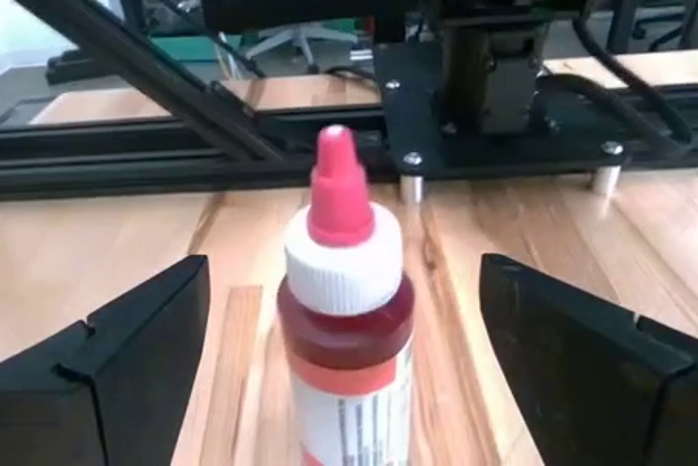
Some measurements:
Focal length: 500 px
Input: which direction should the robot hand go, and how much, to face the pink bottle at (345, 294) straight on
Use centimeters.
Output: 0.2cm left and 0.5cm down
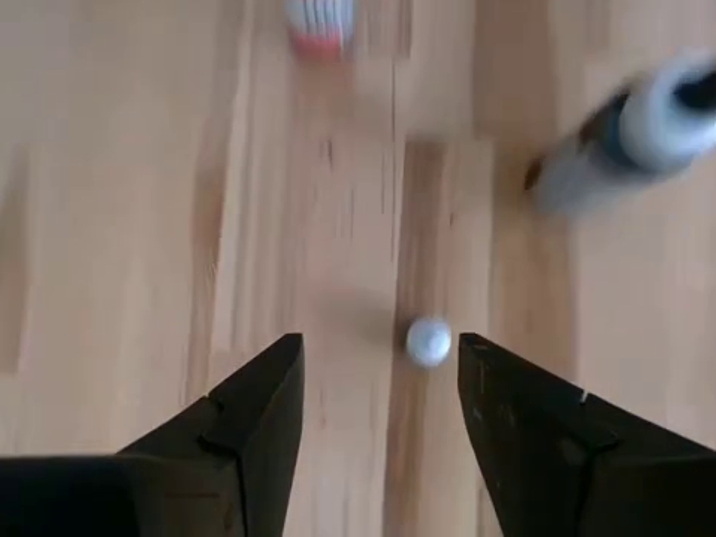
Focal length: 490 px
Input: which direction should the robot hand go, and how much, to face the small bottle at (668, 117) straight on
1: 8.8cm right and 4.8cm down
2: 8.8cm right and 4.8cm up
3: 8.8cm left and 4.8cm up
4: 8.8cm left and 4.8cm down
Output: 2
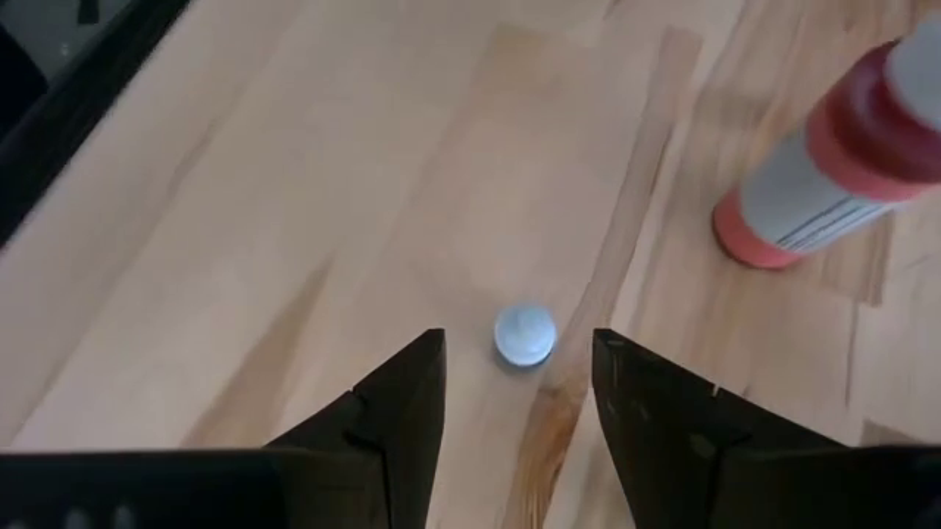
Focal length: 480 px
Input: which direction should the robot hand go, and how much, to face the small bottle at (857, 162) straight on
1: 8.0cm left and 3.9cm down
2: 8.0cm right and 3.9cm up
3: 8.0cm left and 3.9cm up
4: 8.0cm right and 3.9cm down
Output: 2
